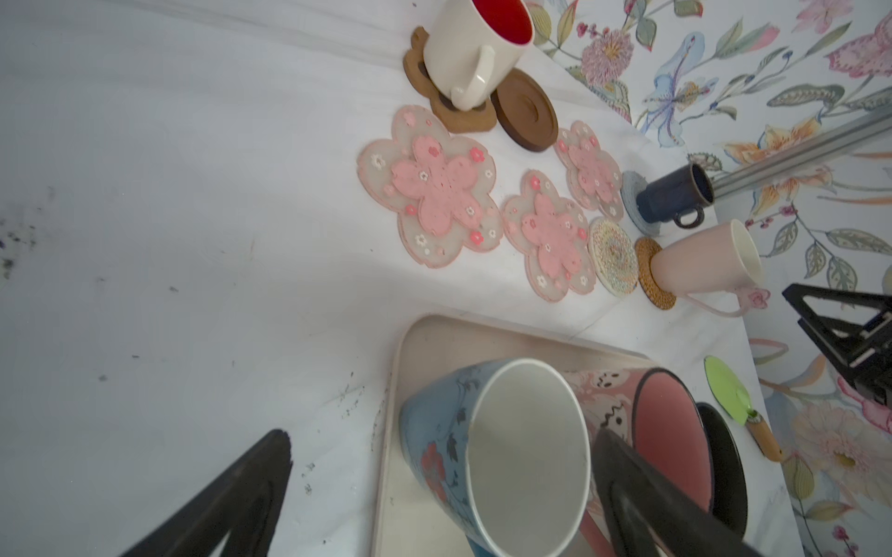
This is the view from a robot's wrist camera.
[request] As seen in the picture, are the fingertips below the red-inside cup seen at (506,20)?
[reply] Yes.
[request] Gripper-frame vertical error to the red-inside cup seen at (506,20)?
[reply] For the arm to point straight at the red-inside cup seen at (506,20), its up/down shift in the gripper's frame is 16 centimetres up.
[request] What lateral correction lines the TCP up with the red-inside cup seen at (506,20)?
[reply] Roughly 7 centimetres right for the red-inside cup seen at (506,20).
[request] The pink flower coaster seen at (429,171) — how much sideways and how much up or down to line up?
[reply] Correction is 1 centimetre left and 3 centimetres up.
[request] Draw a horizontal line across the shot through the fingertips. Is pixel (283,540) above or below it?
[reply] Pixel (283,540) appears below the fingertips in the shot.
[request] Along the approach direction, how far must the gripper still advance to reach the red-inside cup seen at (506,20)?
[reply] I'd say 32 centimetres.
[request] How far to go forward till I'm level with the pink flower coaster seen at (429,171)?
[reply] I'd say 25 centimetres.
